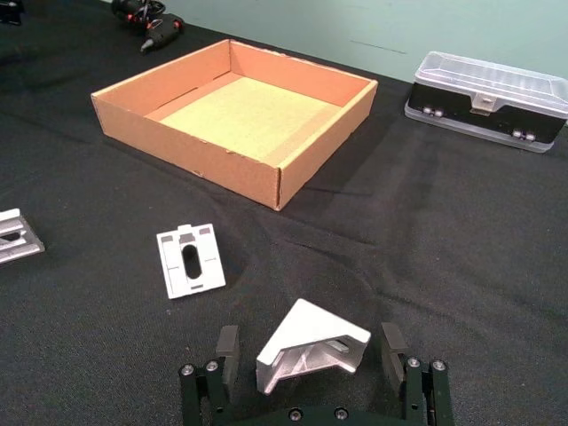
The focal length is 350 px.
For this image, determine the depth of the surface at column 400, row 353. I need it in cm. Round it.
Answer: 14 cm
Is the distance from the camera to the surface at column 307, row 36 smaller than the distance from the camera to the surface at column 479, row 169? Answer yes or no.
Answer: No
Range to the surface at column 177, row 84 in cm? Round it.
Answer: 39 cm
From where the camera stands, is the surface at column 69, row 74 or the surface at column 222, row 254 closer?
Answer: The surface at column 222, row 254
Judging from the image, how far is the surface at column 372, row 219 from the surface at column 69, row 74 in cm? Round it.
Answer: 41 cm
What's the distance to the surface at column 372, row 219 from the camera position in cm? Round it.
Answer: 27 cm
